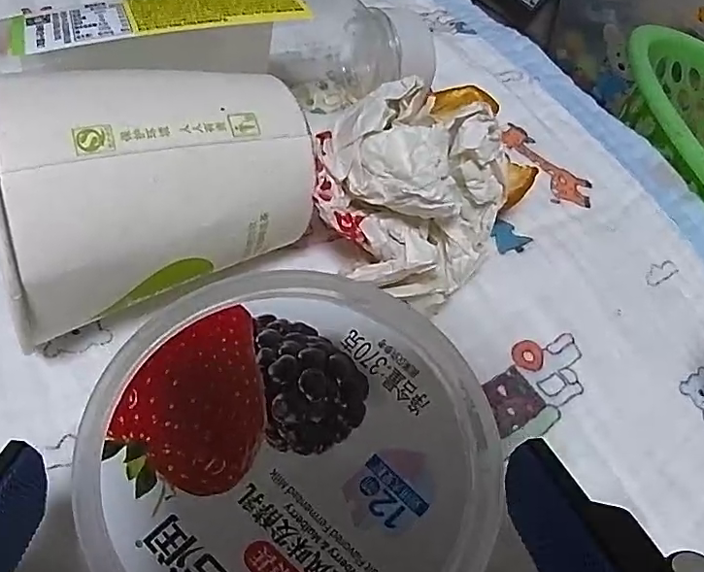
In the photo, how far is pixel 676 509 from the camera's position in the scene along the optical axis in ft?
0.514

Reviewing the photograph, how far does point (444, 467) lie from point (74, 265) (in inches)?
3.48

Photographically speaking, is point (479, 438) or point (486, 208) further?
point (486, 208)

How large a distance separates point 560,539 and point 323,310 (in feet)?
0.212

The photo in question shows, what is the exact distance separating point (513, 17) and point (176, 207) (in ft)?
3.275

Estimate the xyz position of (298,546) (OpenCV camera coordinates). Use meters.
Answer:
(-0.009, 0.049, 0.104)

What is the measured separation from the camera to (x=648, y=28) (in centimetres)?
33.2

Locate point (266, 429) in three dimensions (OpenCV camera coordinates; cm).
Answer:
(-1.6, 2.8, 11.2)

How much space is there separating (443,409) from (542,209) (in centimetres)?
13.4

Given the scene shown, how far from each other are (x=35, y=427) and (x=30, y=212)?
59 millimetres

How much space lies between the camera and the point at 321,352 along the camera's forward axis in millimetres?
119

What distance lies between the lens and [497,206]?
0.553 ft

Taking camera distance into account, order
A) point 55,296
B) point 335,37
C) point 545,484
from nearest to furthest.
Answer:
point 545,484 → point 55,296 → point 335,37

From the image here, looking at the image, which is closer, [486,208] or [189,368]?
[189,368]

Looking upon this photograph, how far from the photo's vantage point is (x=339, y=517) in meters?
0.107

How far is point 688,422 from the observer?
0.580 ft

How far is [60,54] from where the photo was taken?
0.150 m

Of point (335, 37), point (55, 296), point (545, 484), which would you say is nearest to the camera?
point (545, 484)

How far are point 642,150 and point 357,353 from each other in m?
0.220

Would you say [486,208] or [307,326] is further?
[486,208]

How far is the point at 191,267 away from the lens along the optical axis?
0.145m

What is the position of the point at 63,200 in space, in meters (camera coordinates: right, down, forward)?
(-0.060, -0.018, 0.115)

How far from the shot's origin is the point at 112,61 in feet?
0.524
